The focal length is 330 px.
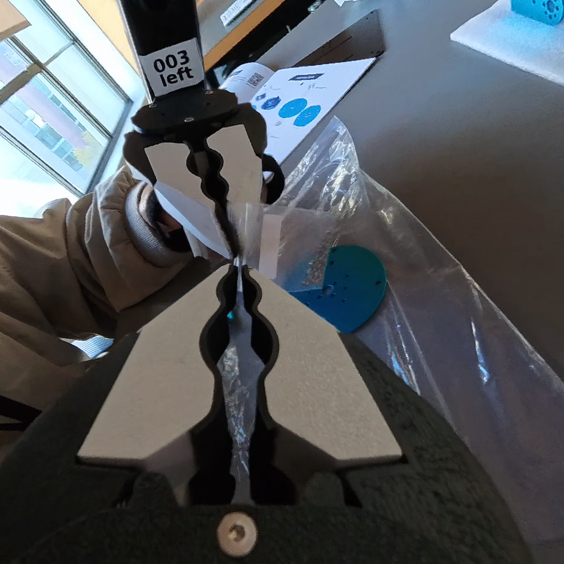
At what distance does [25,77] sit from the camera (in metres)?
2.773

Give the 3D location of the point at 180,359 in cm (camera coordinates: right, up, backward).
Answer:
(-2.7, -2.1, -8.3)

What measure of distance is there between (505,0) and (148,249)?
1.250 feet

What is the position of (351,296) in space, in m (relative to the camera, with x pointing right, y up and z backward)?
(0.044, -0.011, -0.228)

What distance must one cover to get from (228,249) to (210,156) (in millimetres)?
77

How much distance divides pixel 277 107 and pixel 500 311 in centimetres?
40.4

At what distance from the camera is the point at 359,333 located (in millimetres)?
211

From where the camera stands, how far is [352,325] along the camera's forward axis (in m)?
0.215

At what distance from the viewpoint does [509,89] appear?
26.7 centimetres

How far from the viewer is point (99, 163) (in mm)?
3172

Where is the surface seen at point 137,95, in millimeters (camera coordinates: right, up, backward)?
(-1948, 2438, -4383)

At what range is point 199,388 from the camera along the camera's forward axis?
0.245ft

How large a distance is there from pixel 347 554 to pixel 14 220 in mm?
494

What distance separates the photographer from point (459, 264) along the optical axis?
205 millimetres

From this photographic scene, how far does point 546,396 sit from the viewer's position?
150 millimetres

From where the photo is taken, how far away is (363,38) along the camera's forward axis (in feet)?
1.477
